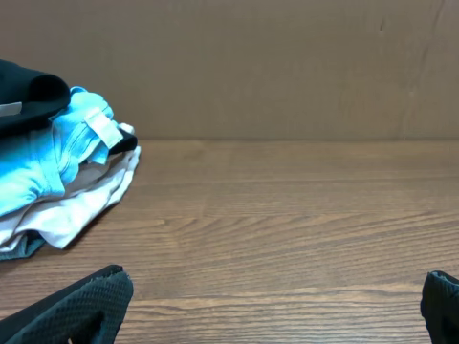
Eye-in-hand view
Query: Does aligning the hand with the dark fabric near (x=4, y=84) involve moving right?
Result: no
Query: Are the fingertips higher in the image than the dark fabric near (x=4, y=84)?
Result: No.
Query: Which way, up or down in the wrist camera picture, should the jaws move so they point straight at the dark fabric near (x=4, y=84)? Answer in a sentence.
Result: Per the wrist feed, pointing the jaws at the dark fabric near (x=4, y=84) needs a move up.
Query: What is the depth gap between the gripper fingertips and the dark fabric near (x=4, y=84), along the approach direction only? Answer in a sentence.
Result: The along-axis distance from the fingertips to the dark fabric near (x=4, y=84) works out to 266 millimetres.
